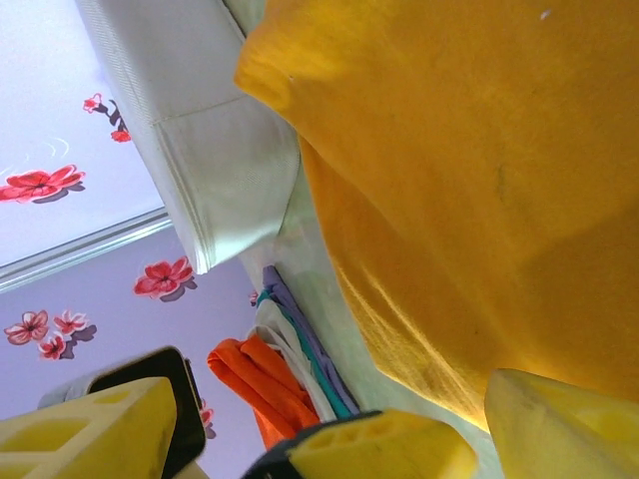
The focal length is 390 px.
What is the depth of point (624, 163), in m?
0.080
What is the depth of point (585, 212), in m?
0.092
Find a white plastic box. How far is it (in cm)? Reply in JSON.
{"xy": [220, 150], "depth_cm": 23.8}
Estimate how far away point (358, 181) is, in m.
0.157
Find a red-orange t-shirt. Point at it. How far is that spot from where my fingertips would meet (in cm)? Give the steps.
Where the fingertips would meet: pixel (329, 392), depth ≈ 9.3 cm
Red-orange t-shirt: pixel (255, 384), depth ≈ 42.0 cm
Ahead = object depth − fingertip depth = 42.0 − 9.3 = 32.7 cm
Right of the fingertips ≈ -7.5 cm
Down from the fingertips ≈ 12.0 cm
Distance = √(ahead² + right² + down²) = √(32.7² + (-7.5)² + 12.0²) = 35.6 cm
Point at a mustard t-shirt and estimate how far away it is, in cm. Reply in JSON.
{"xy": [479, 180], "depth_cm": 11.4}
